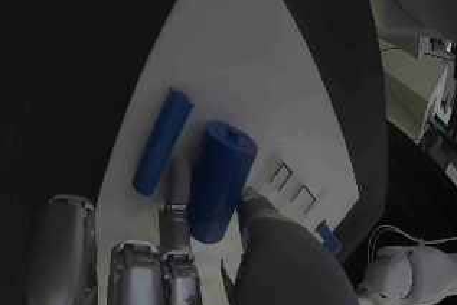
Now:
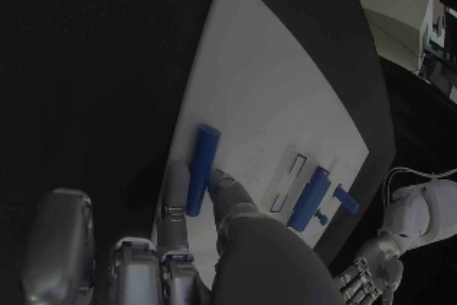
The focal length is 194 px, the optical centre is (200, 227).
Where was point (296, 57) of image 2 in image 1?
[296, 50]
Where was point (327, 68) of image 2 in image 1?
[330, 81]
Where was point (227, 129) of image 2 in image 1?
[198, 101]
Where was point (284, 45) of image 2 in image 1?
[283, 30]
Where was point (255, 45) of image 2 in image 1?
[248, 15]
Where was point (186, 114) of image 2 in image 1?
[149, 65]
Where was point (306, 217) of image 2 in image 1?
hidden
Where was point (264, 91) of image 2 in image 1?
[251, 73]
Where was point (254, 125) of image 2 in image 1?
[234, 108]
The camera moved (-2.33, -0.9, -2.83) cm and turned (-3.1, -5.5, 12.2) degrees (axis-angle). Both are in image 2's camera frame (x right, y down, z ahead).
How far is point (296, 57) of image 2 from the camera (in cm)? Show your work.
In image 1: (296, 50)
Lens distortion: too large to triangulate
Depth ≈ 12.2 cm
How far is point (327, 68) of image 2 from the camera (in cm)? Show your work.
In image 1: (330, 81)
Lens distortion: too large to triangulate
Depth ≈ 14.4 cm
